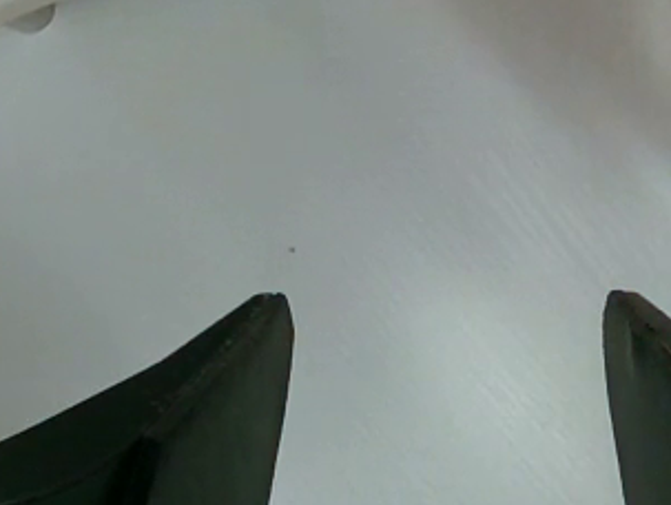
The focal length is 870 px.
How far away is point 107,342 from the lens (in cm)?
40.2

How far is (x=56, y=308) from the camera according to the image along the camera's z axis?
1.320ft

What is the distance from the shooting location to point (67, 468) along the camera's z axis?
0.265 ft

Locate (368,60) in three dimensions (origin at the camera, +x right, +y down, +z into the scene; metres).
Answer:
(0.015, -0.086, 0.384)

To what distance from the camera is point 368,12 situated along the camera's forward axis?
1.255 ft

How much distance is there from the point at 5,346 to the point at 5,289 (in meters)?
0.03

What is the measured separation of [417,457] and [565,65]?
0.623 ft

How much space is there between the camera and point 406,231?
1.277 ft

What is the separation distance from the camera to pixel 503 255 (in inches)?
15.23

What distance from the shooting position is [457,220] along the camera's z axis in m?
0.39

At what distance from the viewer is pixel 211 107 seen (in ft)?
1.28

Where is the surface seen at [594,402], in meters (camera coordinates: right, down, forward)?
(0.119, 0.068, 0.389)

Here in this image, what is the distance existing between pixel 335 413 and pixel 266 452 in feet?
0.88

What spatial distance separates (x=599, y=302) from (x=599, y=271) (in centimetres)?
1.4

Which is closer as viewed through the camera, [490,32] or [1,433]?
[490,32]

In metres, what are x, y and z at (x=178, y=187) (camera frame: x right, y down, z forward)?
(-0.069, -0.030, 0.395)

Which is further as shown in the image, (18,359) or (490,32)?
(18,359)

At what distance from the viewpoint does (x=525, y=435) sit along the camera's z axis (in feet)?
1.29

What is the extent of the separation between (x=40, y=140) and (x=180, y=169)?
6.2 centimetres

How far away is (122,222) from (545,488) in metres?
0.23
